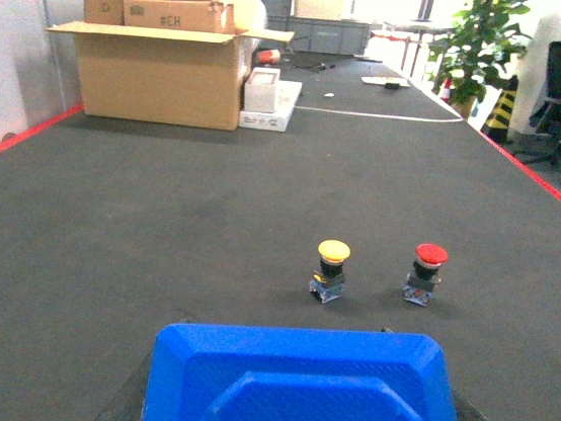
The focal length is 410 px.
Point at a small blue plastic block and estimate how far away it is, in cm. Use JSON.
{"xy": [251, 405], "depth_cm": 6.1}
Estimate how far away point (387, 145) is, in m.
1.165
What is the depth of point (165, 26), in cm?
108.4
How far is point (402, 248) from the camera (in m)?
0.687
